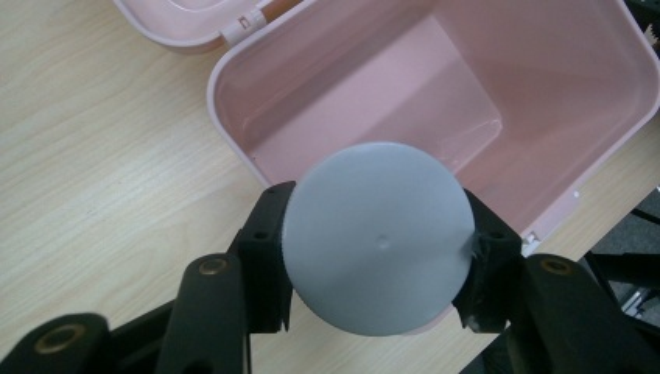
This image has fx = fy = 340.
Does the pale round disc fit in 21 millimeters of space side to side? no
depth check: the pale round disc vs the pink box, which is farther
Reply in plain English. The pink box sits farther back.
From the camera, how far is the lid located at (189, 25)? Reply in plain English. I'd estimate 158 millimeters.
